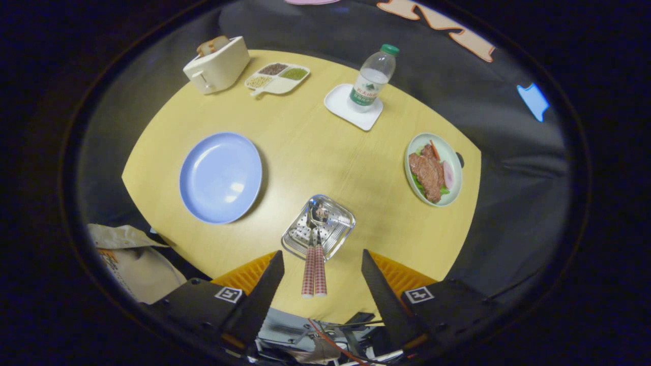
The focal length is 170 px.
Compute the depth of the bottle at (373,79) in camera coordinates. (Unit: centimeters) Roughly is fine. Return JSON.
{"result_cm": 23}
Is the spot at pixel (449,104) nearer than 74 centimeters to the camera or not? Return JSON.
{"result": true}
What's the distance between the bottle at (373,79) and the spot at pixel (341,258)? (Unit: centimeters) Roughly is fine. Return JSON.
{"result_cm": 42}
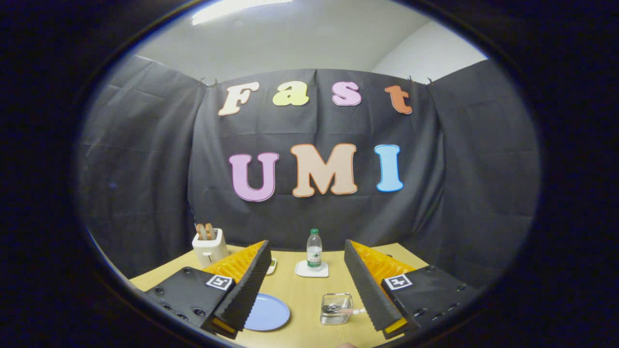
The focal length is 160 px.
Compute the depth of the table at (299,295) in camera coordinates. (Unit: centimeters) Roughly is fine. Return JSON.
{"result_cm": 39}
Is the matt white coaster at (305,271) nearer than 90 centimeters to the camera or not? Return JSON.
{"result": true}
What's the distance between the spot at pixel (264,83) and the matt white coaster at (305,271)? (Unit: centimeters) Roughly is fine. Return JSON.
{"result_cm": 126}
